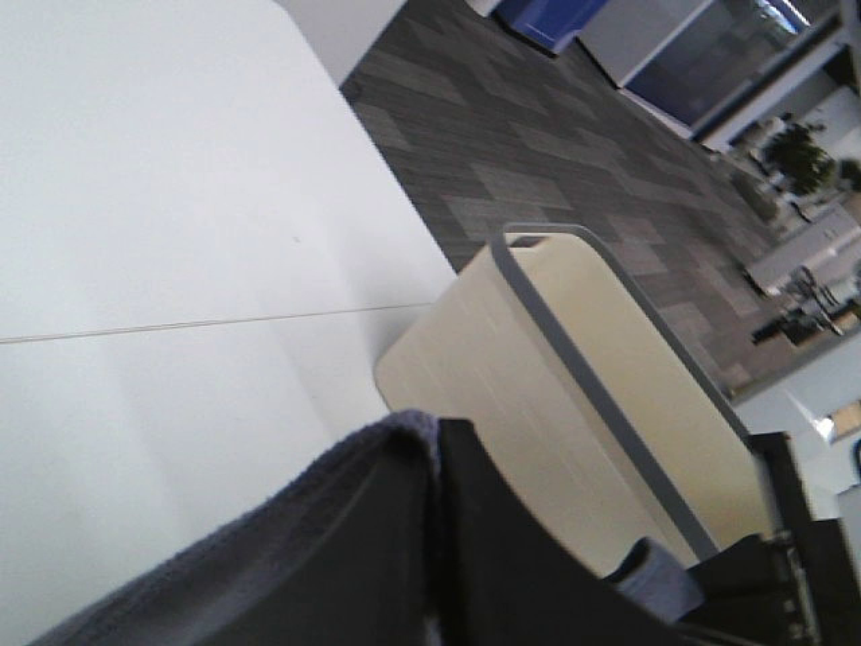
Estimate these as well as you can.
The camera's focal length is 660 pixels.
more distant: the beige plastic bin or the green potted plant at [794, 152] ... the green potted plant
